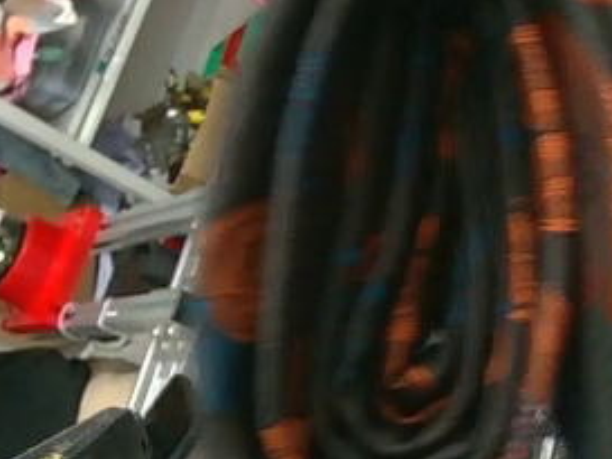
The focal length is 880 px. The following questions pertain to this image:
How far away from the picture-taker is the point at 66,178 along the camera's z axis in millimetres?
2207

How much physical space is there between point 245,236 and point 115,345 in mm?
933

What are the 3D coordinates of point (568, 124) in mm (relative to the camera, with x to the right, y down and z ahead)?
(32, -13, 107)

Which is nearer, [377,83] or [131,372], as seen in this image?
[377,83]

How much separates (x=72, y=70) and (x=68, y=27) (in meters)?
0.12

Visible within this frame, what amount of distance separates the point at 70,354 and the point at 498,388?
3.438 ft

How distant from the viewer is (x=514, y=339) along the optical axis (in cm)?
11.0

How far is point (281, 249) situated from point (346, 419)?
25 millimetres

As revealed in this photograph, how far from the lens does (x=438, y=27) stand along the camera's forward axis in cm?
11.7

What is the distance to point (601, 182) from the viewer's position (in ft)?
0.34

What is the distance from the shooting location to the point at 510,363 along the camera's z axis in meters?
0.11

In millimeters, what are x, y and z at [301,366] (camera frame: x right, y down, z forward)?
(0, 18, 114)

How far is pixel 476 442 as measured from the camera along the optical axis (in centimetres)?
11.2

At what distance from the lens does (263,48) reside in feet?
0.36

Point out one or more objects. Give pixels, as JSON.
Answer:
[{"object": "rolled tie", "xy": [442, 213]}]

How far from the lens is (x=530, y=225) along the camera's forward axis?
0.361 ft

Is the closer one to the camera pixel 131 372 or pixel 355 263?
pixel 355 263

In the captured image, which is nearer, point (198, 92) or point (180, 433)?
point (180, 433)
